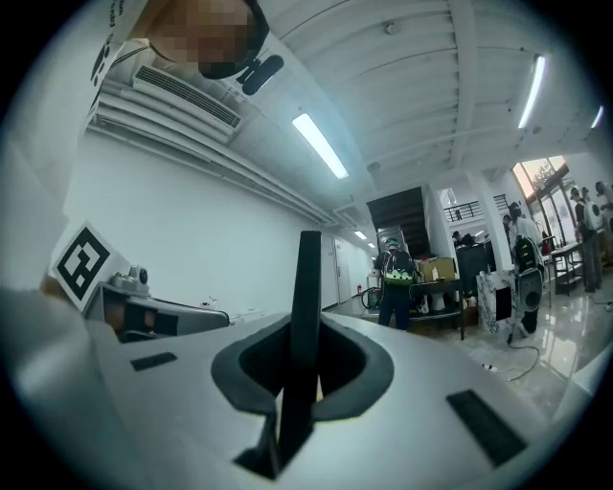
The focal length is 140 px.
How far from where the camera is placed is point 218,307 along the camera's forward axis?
4.808ft

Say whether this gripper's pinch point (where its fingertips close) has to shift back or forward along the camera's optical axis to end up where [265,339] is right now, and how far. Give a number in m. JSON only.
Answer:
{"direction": "back", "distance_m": 0.036}

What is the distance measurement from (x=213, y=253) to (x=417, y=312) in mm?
3011

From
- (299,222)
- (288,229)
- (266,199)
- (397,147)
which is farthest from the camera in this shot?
(299,222)

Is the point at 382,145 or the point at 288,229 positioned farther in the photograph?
the point at 288,229

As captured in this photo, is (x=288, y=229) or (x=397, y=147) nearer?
(x=397, y=147)

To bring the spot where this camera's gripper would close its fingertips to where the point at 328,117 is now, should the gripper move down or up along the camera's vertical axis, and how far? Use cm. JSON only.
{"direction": "up", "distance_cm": 153.6}

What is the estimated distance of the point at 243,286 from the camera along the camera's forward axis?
1.797 m

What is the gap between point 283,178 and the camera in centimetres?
242.6

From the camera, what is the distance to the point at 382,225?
3.367 m

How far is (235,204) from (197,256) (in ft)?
2.957

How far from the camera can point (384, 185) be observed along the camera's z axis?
256.3 centimetres

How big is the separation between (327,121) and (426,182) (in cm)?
218.9

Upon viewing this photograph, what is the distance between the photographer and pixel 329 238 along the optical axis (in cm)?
413.5

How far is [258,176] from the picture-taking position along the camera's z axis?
197.1cm

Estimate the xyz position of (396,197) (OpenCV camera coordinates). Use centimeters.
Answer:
(203.3, -103.4, 285.8)

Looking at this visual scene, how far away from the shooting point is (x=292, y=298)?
246.8cm

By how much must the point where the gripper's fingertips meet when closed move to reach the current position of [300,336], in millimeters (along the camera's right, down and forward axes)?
(4, 0, -32)

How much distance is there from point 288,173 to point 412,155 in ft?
6.931

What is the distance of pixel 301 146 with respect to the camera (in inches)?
70.96

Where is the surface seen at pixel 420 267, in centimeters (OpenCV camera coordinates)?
(199.5, 41.1, 209.7)

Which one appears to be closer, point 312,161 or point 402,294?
point 402,294

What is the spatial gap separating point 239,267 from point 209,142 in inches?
61.63

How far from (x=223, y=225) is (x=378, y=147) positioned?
246.1 cm

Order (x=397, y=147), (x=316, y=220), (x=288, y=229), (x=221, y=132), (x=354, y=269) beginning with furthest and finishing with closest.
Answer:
(x=354, y=269), (x=316, y=220), (x=288, y=229), (x=397, y=147), (x=221, y=132)

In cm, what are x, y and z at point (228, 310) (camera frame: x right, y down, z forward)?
(-92.9, 81.1, 154.8)

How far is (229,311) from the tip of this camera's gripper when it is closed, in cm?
188.0
